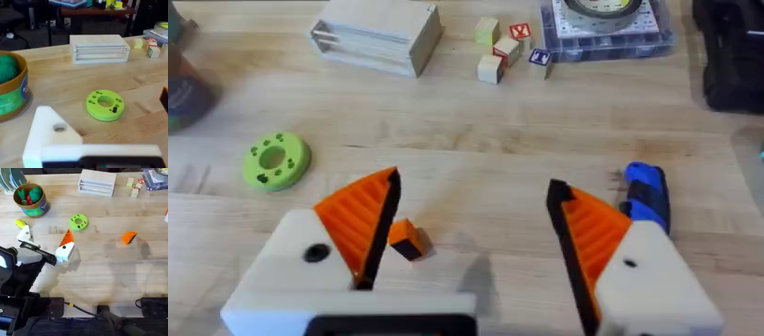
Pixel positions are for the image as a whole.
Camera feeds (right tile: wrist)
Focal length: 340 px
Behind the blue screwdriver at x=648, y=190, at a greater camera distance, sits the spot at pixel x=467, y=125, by 10 centimetres.
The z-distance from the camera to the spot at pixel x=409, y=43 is 51 centimetres.
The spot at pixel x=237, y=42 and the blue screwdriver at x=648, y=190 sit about 72 centimetres from each other.
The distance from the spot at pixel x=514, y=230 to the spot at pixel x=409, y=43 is 31 centimetres.
